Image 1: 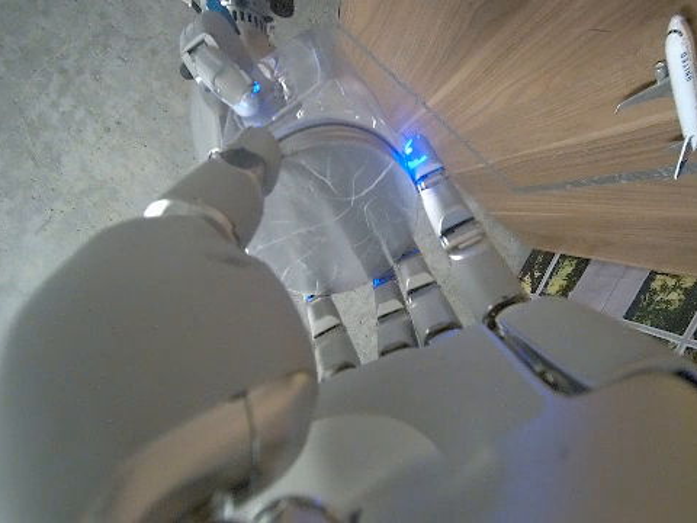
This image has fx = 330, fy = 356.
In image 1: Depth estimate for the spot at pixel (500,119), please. roughly 51.7 centimeters
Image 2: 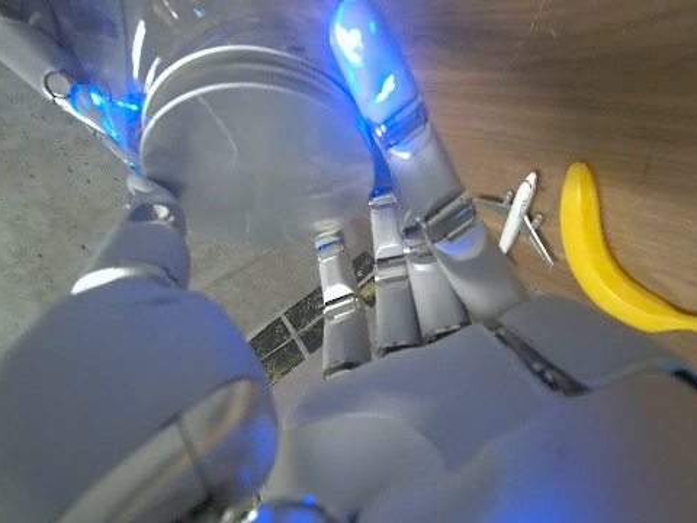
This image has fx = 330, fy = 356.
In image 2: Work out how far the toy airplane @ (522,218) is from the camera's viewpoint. roughly 35.1 centimeters
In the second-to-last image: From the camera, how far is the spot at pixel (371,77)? roughly 71.3 centimeters
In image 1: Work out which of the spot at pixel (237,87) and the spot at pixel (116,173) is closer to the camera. the spot at pixel (237,87)
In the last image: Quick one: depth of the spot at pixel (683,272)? roughly 24.0 centimeters
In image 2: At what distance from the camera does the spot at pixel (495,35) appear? roughly 29.4 centimeters
